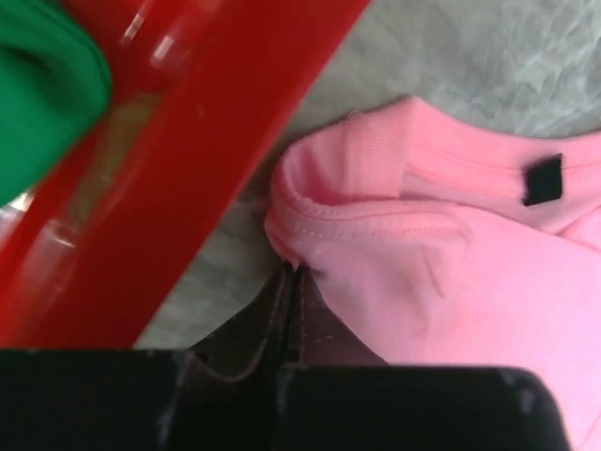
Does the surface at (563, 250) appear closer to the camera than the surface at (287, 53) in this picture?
No.
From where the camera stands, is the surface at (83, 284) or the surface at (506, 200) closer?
The surface at (83, 284) is closer.
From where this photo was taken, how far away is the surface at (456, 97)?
The surface at (456, 97) sits about 14.8cm away.
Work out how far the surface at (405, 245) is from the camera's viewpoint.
Close to 15.3cm.
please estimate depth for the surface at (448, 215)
15.8cm.
